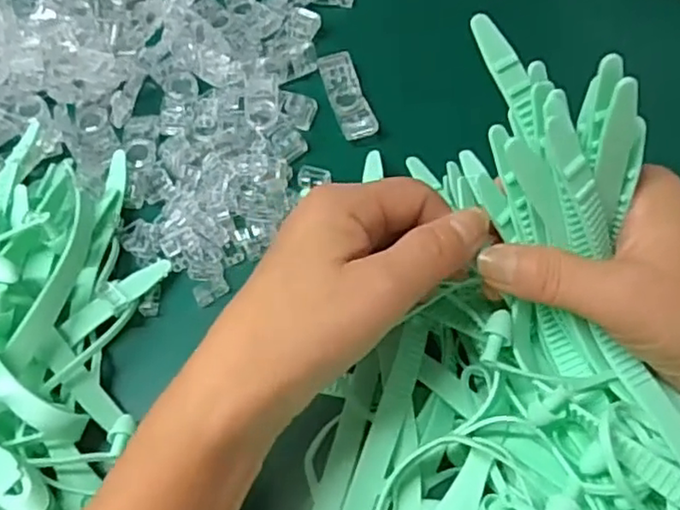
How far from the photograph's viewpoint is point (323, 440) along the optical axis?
290 mm

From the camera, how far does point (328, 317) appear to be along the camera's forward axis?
214 mm

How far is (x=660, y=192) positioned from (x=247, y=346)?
6.20 inches

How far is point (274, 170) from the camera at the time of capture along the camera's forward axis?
352 mm

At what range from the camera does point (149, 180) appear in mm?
354

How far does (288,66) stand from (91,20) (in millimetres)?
128

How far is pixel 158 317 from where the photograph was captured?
329 millimetres

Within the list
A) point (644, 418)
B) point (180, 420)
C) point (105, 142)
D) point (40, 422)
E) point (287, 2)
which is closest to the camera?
point (180, 420)

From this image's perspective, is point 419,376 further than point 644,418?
Yes

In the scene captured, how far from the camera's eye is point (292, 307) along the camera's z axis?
21.6 centimetres

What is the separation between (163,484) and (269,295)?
0.227ft

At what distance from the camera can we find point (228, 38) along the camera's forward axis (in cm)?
40.2

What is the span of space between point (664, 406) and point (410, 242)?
0.378 ft

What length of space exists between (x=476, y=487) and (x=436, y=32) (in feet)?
0.952

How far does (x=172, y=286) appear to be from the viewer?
1.099ft

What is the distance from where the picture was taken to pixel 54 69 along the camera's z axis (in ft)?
1.252

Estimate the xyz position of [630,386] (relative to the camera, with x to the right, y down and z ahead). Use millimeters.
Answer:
(110, 50, 246)

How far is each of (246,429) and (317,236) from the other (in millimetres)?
69

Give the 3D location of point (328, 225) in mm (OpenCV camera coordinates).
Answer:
(-4, -10, 228)

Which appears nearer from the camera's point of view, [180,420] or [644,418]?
[180,420]

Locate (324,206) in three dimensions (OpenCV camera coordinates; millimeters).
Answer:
(-6, -17, 233)

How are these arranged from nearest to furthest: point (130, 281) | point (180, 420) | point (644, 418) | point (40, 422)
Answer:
1. point (180, 420)
2. point (644, 418)
3. point (40, 422)
4. point (130, 281)

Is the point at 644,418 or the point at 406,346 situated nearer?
the point at 644,418
